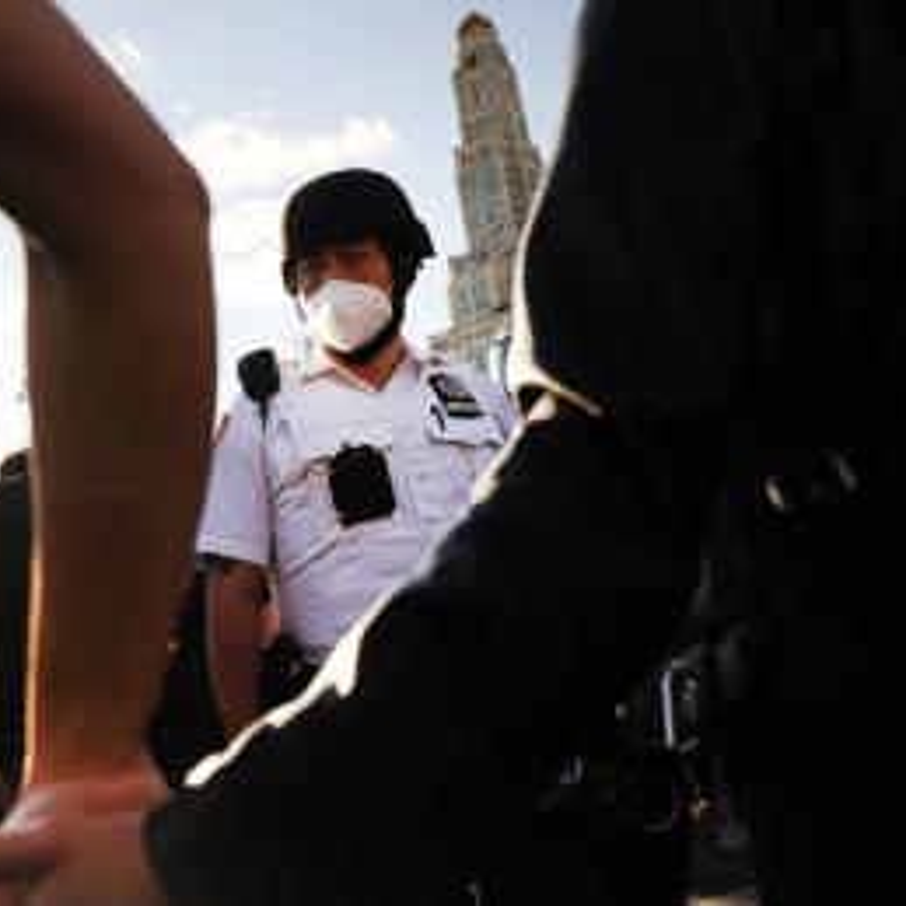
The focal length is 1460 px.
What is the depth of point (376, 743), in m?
0.996
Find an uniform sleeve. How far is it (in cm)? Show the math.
Pixel: (239, 491)
Edge pixels: (236, 557), (243, 397)
Size in the image = sqrt((243 - 236)**2 + (557 - 397)**2) = 160 px
Physical size ~ 24.4 cm
Depth = focal length * physical size / size in the image = 1460 * 24.4 / 160 = 222.7 cm
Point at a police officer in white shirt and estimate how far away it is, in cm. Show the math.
Pixel: (337, 449)
Edge pixels: (232, 736), (400, 190)
Size in the image = sqrt((400 - 232)**2 + (736 - 190)**2) = 571 px
Physical size ~ 86.8 cm
Depth = focal length * physical size / size in the image = 1460 * 86.8 / 571 = 221.9 cm
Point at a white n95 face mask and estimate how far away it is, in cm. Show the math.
Pixel: (348, 313)
Edge pixels: (302, 316), (390, 309)
Size in the image = sqrt((390 - 302)**2 + (316 - 309)**2) = 88 px
Physical size ~ 14.3 cm
Depth = focal length * physical size / size in the image = 1460 * 14.3 / 88 = 237.2 cm
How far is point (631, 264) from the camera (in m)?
1.048
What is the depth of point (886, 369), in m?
1.064
